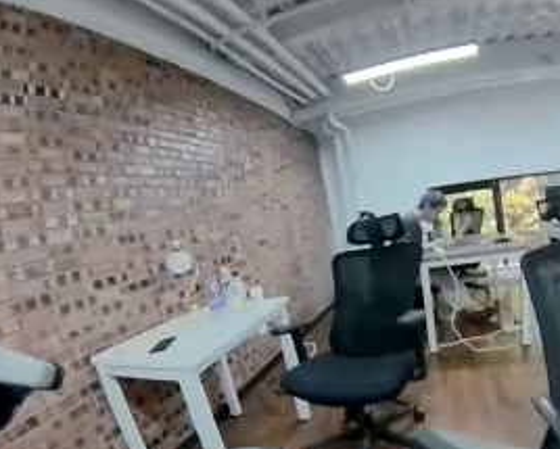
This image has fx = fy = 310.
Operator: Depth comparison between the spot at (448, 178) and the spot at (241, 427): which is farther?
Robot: spot at (448, 178)
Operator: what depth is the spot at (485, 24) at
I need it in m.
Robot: 2.71
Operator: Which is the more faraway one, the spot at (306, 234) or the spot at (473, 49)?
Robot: spot at (306, 234)
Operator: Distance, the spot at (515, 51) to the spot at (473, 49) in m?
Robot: 1.26
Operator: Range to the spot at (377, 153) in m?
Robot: 4.05
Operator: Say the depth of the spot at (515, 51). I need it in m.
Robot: 2.82
